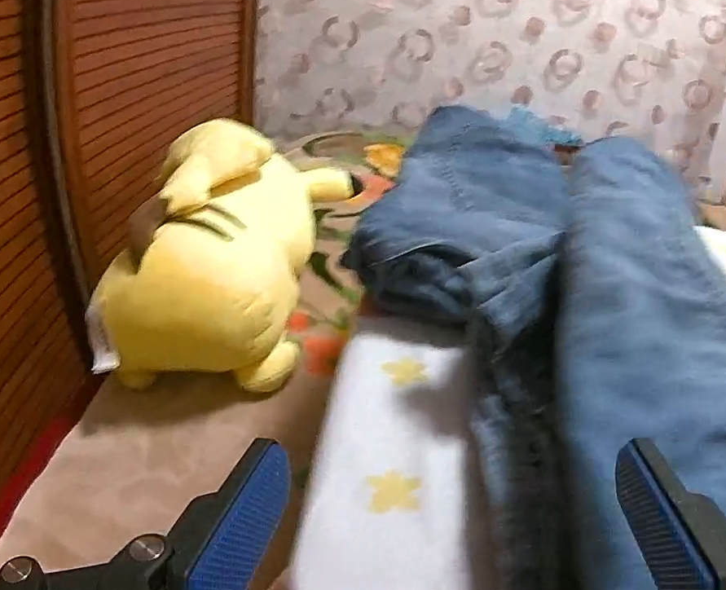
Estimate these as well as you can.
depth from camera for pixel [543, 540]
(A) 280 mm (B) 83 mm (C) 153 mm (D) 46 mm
C
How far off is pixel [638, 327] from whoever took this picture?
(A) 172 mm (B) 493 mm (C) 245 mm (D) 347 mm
A
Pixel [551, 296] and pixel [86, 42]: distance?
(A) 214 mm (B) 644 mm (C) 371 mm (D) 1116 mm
B
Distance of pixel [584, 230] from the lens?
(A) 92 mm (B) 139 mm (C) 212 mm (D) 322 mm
C
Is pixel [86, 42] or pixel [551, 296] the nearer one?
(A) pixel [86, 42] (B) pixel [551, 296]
B
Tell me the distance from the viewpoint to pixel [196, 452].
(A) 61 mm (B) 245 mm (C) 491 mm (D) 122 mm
C
